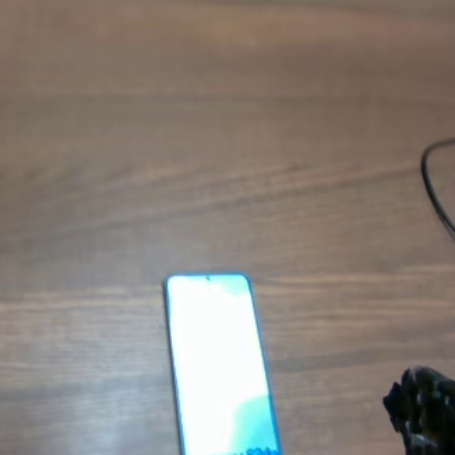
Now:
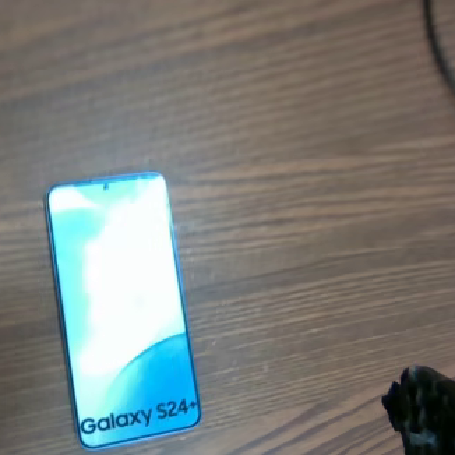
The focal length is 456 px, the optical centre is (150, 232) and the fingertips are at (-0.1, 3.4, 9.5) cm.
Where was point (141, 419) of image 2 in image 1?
out of view
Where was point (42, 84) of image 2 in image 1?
[164, 207]
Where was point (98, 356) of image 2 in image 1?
[201, 406]
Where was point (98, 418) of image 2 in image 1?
out of view
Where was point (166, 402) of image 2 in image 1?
[254, 448]
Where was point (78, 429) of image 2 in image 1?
out of view
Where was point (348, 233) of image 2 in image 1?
[385, 330]
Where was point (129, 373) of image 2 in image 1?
[225, 422]
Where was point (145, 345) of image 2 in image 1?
[237, 401]
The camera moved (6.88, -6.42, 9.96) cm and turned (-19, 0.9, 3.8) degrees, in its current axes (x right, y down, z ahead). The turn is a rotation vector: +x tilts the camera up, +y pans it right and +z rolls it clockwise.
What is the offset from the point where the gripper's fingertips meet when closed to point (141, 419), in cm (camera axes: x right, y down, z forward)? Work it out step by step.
Match in image 1: out of view, so can't triangulate
Depth by eye ≈ 26.8 cm
Right of the camera = (x − centre x) × depth ÷ focal length = (141 − 150) × 26.8 ÷ 456 = -0.5 cm
Down from the camera = (y − centre y) × depth ÷ focal length = (419 − 232) × 26.8 ÷ 456 = 11.0 cm
From the fingertips = (right, down, depth) − fingertips = (-0.5, 11.0, 26.8) − (-0.1, 3.4, 9.5) = (-0.4, 7.6, 17.3) cm
Between the fingers? no
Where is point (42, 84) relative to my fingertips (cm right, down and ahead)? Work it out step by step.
Match in image 1: (164, 207)
Lens distortion: small
Corrected for the turn = (164, 207) rotated by (19, -0.9, -3.8) degrees = (150, 46)
Disparity in x = 150 − 42 = 108 px
Pixels from centre = 150 − 150 = 0 px
Depth = (focal length × move right − pixels from centre × move ahead) ÷ disparity = (456 × 6.88 − 0 × 9.96) ÷ 108 = (3137.28 − 0) ÷ 108 = 3137.28 ÷ 108 = 29.0 cm
Right of the camera = (x − centre x) × depth ÷ focal length = (42 − 150) × 29.0 ÷ 456 = -6.9 cm
Down from the camera = (y − centre y) × depth ÷ focal length = (84 − 232) × 29.0 ÷ 456 = -9.4 cm
From the fingertips = (right, down, depth) − fingertips = (-6.9, -9.4, 29.0) − (-0.1, 3.4, 9.5) = (-6.8, -12.8, 19.5) cm
Between the fingers? no
